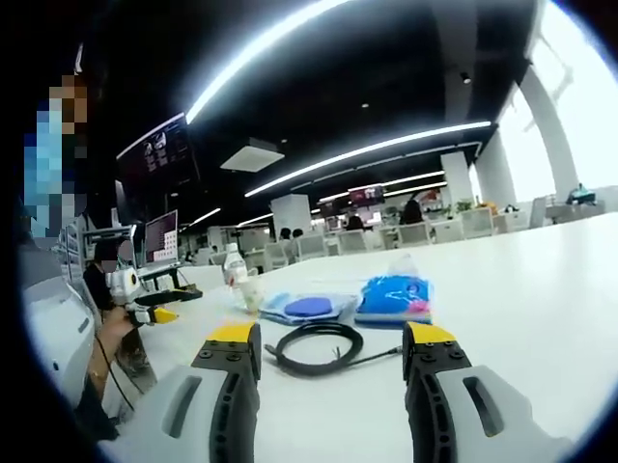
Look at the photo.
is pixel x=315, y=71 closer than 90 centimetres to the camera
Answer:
no
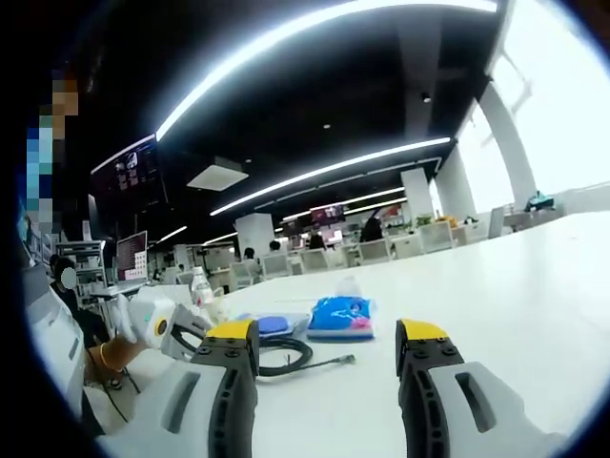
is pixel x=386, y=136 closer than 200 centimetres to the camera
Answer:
no
